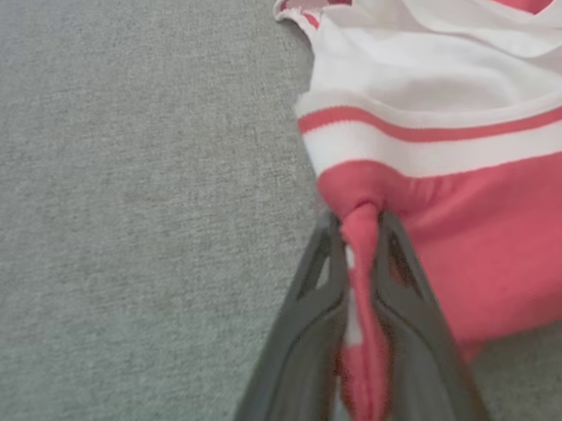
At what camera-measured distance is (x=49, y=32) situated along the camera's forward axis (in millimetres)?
220

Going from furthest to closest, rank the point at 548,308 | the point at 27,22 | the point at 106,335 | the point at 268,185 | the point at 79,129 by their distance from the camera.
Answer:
1. the point at 27,22
2. the point at 79,129
3. the point at 268,185
4. the point at 106,335
5. the point at 548,308

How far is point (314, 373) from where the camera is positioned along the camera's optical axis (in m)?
0.070

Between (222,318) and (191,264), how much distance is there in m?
0.018

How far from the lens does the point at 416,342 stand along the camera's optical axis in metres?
0.071

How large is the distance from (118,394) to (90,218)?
0.172 feet

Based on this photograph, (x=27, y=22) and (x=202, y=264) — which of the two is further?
(x=27, y=22)

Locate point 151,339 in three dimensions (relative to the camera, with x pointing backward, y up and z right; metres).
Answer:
(-0.117, -0.030, -0.029)

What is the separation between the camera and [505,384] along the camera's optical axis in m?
0.098

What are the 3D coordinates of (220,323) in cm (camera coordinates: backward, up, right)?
(-11.7, -2.6, -1.4)

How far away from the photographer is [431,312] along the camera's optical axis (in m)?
0.075

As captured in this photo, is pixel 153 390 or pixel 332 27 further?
pixel 332 27

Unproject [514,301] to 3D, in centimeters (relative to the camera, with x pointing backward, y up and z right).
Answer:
(-9.5, -1.9, 4.9)

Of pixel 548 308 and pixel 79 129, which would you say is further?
pixel 79 129

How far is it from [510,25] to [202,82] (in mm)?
106

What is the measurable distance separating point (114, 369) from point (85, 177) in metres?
0.064

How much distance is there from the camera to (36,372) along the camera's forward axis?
0.117 meters

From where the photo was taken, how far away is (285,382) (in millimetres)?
68

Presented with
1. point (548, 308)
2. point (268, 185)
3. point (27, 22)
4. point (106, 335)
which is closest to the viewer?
point (548, 308)

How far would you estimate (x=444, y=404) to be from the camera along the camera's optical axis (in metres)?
0.062

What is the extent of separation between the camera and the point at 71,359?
0.387ft

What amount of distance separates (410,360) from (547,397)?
0.049 meters
